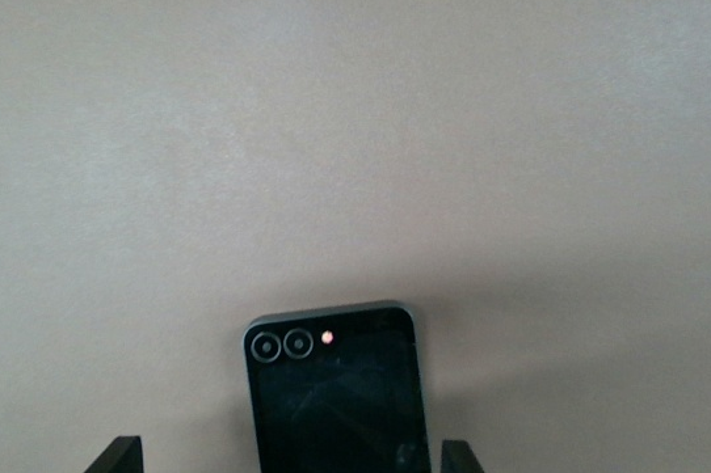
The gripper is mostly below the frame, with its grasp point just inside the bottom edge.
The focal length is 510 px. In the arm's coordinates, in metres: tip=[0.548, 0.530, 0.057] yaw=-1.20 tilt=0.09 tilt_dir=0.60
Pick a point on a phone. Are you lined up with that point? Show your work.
Phone: pixel (333, 371)
Going straight down, the gripper lands at: (305, 406)
Gap right in the image ≈ 0.011 m
Gap up in the image ≈ 0.015 m
Image right, in the arm's axes = (cos(yaw), sin(yaw)) = (cos(-1.20), sin(-1.20)) = (0.362, -0.932)
Image up, in the arm's axes = (-sin(yaw), cos(yaw)) = (0.932, 0.362)
Move = gap right * image right + gap up * image up = 0.011 * (0.362, -0.932) + 0.015 * (0.932, 0.362) = (0.018, -0.005) m
New position = tip + move = (0.548, 0.530) + (0.018, -0.005) = (0.566, 0.525) m
Distance to move = sqrt(0.018^2 + (-0.005)^2) = 0.019 m
Lined up (within 0.02 m)? 0.019 < 0.02, so yes
